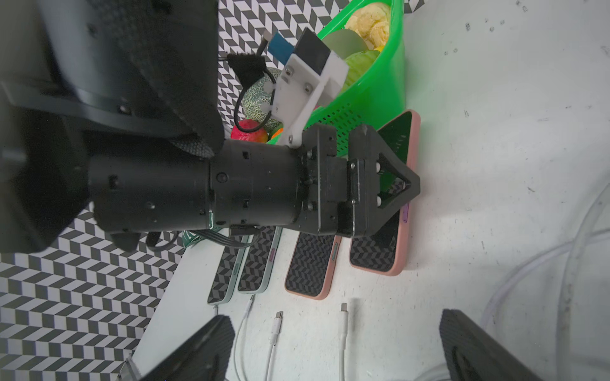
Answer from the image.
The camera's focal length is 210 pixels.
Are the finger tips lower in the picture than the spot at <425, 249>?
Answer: Yes.
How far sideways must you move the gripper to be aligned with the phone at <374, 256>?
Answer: Best guess: 0.049 m to the right.
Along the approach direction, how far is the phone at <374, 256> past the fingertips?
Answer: 0.085 m forward.
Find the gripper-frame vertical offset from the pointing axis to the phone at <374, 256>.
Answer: It's 0.041 m down.
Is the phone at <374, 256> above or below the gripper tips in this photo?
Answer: The phone at <374, 256> appears above the gripper tips in the photo.
